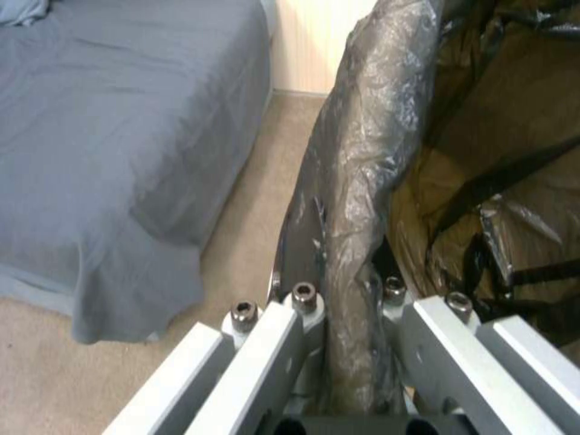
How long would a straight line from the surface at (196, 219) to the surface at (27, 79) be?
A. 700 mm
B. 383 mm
B.
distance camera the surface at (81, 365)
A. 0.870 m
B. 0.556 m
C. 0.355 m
B.
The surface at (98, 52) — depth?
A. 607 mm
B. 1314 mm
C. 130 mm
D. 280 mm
A.
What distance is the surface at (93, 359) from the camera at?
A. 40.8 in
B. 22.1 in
B.
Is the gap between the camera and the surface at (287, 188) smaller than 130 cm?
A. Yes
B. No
A.
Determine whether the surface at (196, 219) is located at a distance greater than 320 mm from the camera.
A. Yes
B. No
A.
